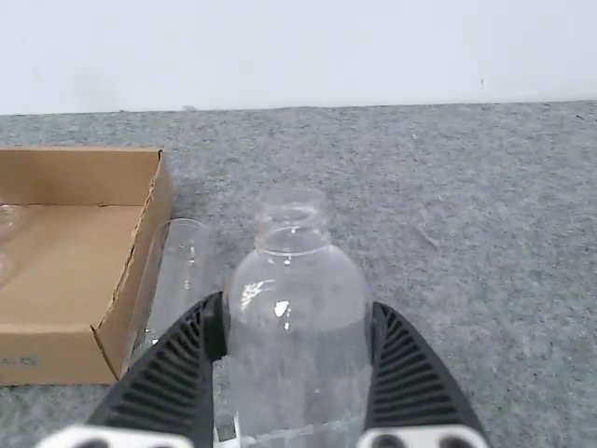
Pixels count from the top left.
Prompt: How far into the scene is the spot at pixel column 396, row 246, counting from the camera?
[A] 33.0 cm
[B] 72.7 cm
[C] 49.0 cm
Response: [A]

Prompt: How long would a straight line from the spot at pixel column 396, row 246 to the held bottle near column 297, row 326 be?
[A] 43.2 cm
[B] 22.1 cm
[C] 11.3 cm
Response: [B]

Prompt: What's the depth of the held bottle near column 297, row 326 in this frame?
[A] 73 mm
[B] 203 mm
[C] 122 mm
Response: [C]

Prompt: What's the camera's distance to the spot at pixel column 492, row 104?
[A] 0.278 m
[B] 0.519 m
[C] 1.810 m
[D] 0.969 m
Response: [B]

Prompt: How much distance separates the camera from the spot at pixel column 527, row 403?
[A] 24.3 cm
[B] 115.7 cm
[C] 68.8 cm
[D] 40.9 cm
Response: [A]

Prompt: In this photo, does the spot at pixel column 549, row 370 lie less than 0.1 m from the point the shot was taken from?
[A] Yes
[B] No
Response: [B]

